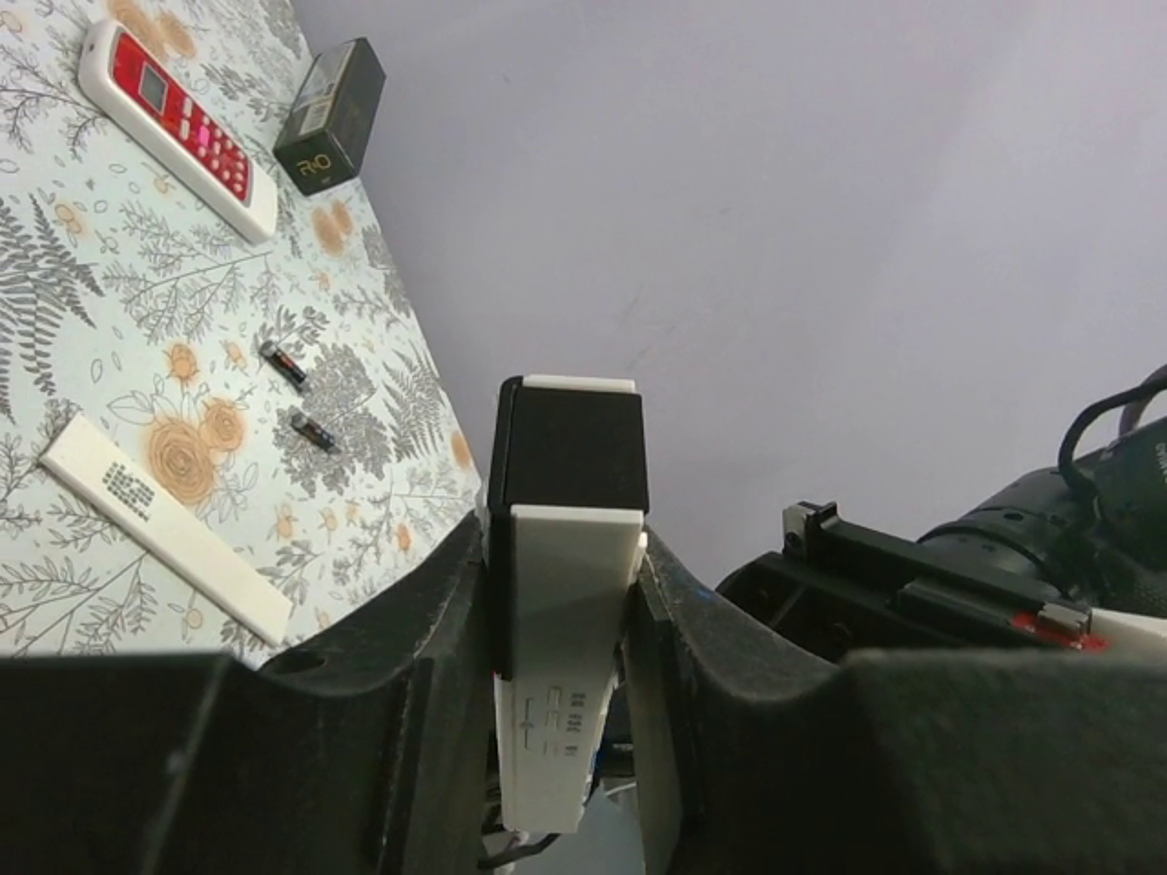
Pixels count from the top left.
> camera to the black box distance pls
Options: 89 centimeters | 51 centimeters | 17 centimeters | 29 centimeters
51 centimeters
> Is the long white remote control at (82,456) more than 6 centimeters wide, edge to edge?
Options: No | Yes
No
